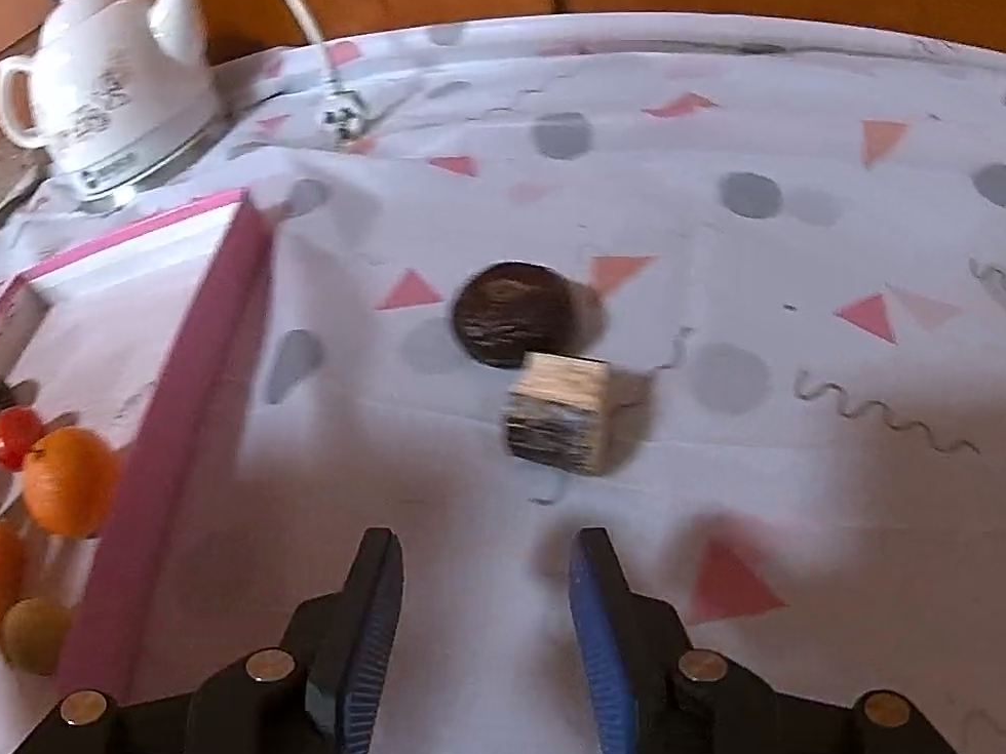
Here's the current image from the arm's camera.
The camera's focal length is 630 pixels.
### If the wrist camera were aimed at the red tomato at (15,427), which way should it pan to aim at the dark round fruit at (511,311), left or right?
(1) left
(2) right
2

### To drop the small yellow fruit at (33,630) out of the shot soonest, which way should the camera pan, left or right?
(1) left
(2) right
2

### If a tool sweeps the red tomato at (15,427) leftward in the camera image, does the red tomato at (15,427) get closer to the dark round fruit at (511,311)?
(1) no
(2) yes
1

